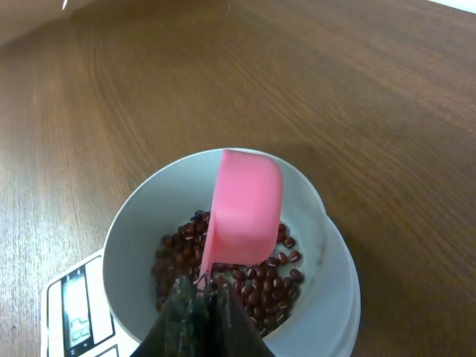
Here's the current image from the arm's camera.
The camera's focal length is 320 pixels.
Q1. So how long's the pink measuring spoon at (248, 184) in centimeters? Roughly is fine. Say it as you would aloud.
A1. four centimetres

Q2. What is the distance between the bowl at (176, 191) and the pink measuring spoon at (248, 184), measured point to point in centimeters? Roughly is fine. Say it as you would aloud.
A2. ten centimetres

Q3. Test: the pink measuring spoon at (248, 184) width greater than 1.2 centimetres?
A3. yes

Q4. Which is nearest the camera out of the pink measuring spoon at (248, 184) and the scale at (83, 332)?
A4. the pink measuring spoon

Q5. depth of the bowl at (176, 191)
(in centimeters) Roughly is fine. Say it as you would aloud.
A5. twenty-one centimetres

